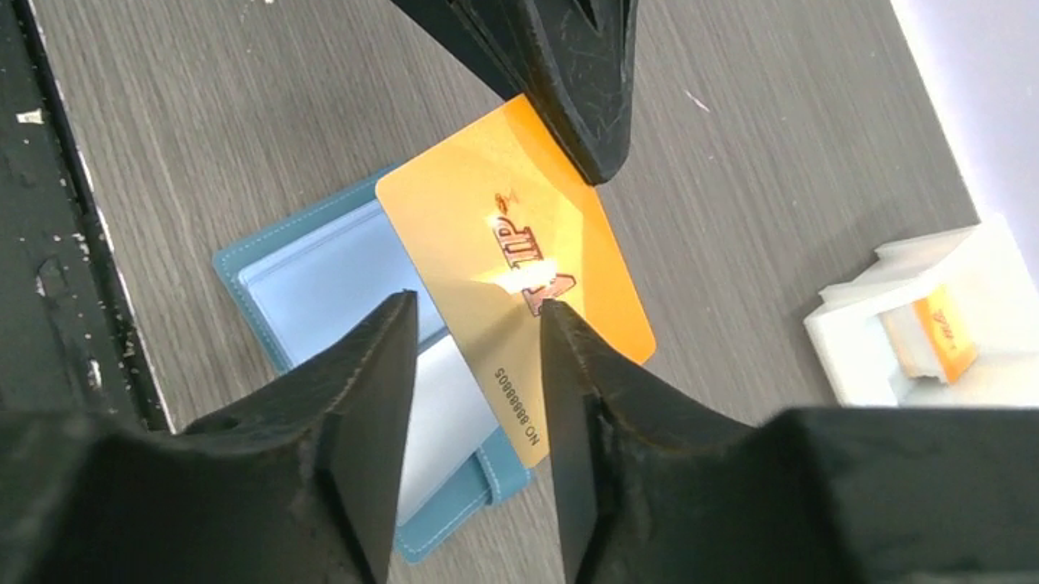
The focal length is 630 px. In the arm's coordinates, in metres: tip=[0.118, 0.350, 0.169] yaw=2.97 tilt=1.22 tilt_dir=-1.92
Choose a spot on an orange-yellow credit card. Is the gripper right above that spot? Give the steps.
Orange-yellow credit card: pixel (520, 231)
Going straight down, the gripper lands at: (472, 310)
Gap right in the picture ~ 0.009 m
Gap up in the picture ~ 0.019 m
Picture right, in the arm's axes = (cos(yaw), sin(yaw)) = (cos(2.97), sin(2.97)) = (-0.985, 0.171)
Picture up, in the arm's axes = (-sin(yaw), cos(yaw)) = (-0.171, -0.985)
Move = gap right * picture right + gap up * picture up = 0.009 * (-0.985, 0.171) + 0.019 * (-0.171, -0.985) = (-0.012, -0.017) m
New position = tip + move = (0.118, 0.350) + (-0.012, -0.017) = (0.106, 0.333) m
Distance to move = sqrt((-0.012)**2 + (-0.017)**2) = 0.021 m
Lined up (within 0.02 m)? 0.021 >= 0.02, so no
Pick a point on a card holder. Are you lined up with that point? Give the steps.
Card holder: pixel (305, 273)
Going straight down, the gripper lands at: (472, 310)
Gap right in the picture ~ -0.015 m
Gap up in the picture ~ 0.038 m
Picture right, in the arm's axes = (cos(yaw), sin(yaw)) = (cos(2.97), sin(2.97)) = (-0.985, 0.171)
Picture up, in the arm's axes = (-sin(yaw), cos(yaw)) = (-0.171, -0.985)
Move = gap right * picture right + gap up * picture up = -0.015 * (-0.985, 0.171) + 0.038 * (-0.171, -0.985) = (0.008, -0.040) m
New position = tip + move = (0.118, 0.350) + (0.008, -0.040) = (0.126, 0.310) m
Distance to move = sqrt(0.008**2 + (-0.040)**2) = 0.041 m
Lined up (within 0.02 m)? 0.041 >= 0.02, so no
